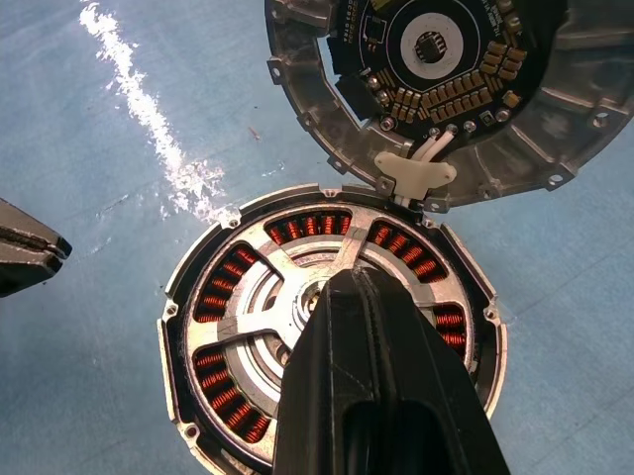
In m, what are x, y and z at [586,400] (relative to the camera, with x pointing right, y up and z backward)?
(0.090, -0.053, -0.127)

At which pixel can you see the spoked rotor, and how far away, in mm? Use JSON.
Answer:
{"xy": [260, 318], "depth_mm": 111}

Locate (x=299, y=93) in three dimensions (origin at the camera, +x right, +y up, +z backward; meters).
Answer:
(-0.004, 0.045, -0.122)

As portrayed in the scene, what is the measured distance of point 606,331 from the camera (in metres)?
0.140

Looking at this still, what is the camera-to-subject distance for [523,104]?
0.095 meters

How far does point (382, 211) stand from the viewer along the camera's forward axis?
5.11 inches

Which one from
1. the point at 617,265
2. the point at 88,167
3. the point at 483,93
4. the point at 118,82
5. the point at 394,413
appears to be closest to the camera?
the point at 394,413

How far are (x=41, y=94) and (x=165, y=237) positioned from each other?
15.6 centimetres

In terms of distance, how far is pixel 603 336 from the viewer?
0.139 metres

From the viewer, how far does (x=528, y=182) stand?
10.3 cm

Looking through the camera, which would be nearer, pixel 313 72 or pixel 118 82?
pixel 313 72

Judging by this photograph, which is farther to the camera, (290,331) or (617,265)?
(617,265)

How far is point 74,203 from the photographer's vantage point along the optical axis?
0.191m

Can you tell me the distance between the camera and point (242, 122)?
0.713ft

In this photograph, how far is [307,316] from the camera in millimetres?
110

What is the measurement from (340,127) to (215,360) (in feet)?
0.263

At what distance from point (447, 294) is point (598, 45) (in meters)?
0.069

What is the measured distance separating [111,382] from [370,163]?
0.120 meters
